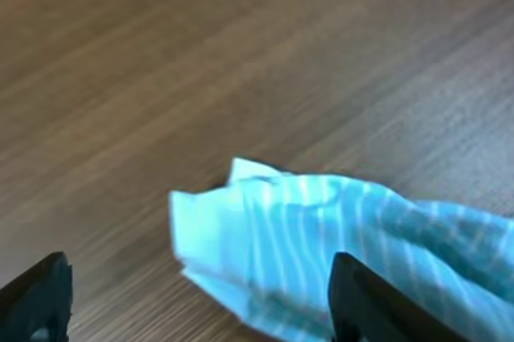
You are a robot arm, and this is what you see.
Given the wrist camera frame, should the end effector be moved up or down to point directly at the striped fabric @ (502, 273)?
down
distance left right from fingers to the striped fabric? No need to be exact.
13 centimeters right
Tell me the distance from the viewpoint to the striped fabric. No need to be exact.
roughly 18 centimeters
